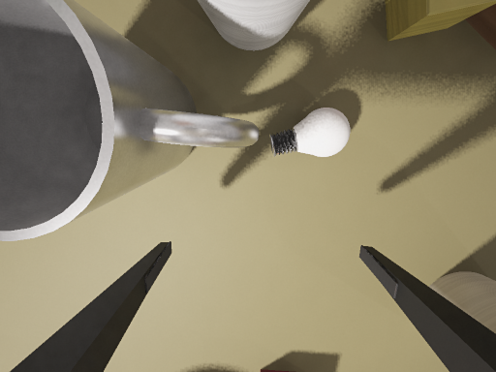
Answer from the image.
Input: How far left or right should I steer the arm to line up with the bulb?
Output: Right 26 millimeters.
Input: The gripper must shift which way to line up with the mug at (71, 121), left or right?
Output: Left.
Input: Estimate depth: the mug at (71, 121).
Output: 133 millimeters.
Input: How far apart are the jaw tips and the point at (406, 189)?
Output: 104 millimeters.
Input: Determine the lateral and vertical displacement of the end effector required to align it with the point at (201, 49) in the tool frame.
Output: Left 37 millimeters, up 104 millimeters.
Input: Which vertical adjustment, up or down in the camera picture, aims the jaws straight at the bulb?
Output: Up.
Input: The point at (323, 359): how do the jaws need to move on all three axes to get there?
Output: Right 50 millimeters, down 118 millimeters, forward 38 millimeters.
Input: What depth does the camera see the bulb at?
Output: 125 millimeters.
